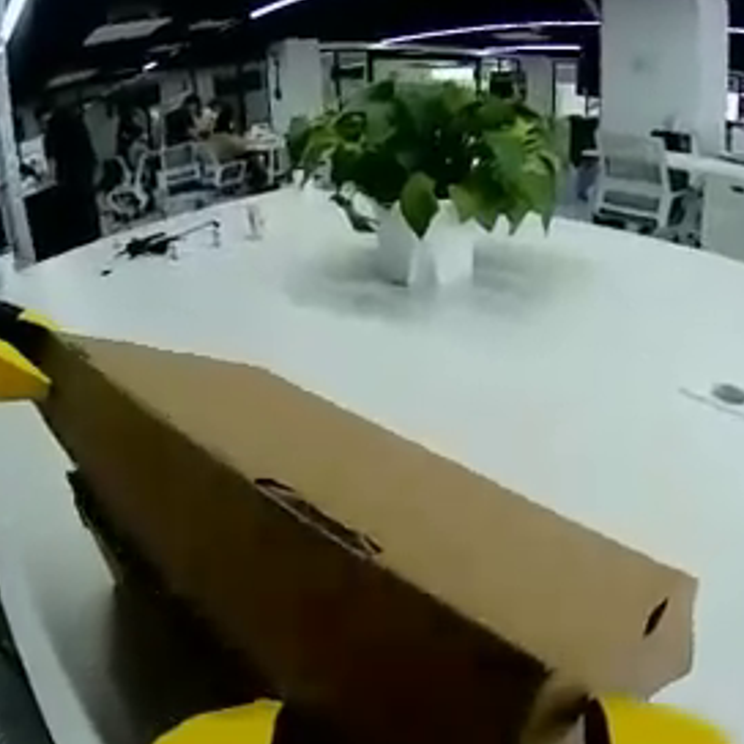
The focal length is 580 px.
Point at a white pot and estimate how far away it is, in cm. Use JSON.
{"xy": [439, 258], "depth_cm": 77.7}
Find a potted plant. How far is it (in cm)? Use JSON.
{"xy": [433, 162], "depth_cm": 65.4}
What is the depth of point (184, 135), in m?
5.275
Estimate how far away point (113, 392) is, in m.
0.184
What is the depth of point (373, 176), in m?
0.676
